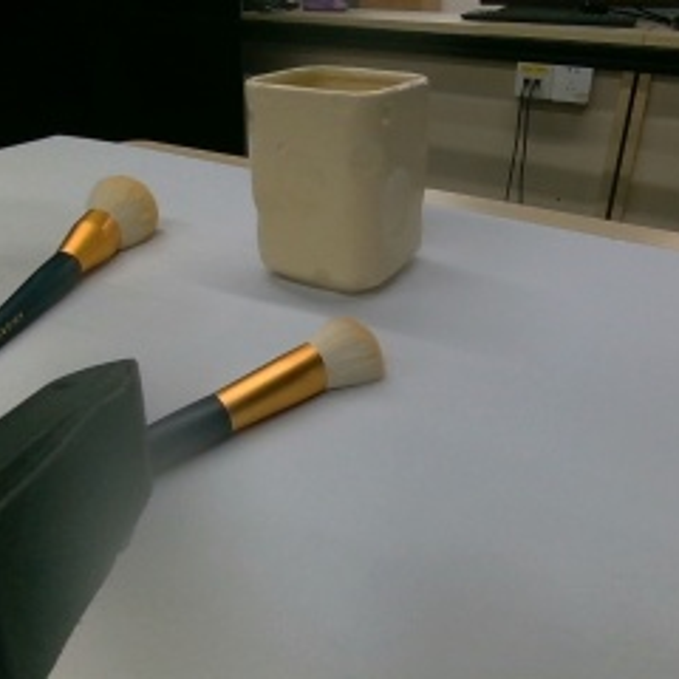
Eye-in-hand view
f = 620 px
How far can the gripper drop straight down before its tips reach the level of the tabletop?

The tool tip's height over the tabletop is 9.4 cm.

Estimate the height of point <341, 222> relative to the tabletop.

Measured up from the tabletop, point <341, 222> is at 4.5 cm.

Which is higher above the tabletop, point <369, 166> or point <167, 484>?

Of point <369, 166> and point <167, 484>, point <369, 166> is higher.

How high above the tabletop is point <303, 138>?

Measured up from the tabletop, point <303, 138> is at 8.5 cm.

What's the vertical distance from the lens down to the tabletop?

The lens's height over the tabletop is 15.7 cm.

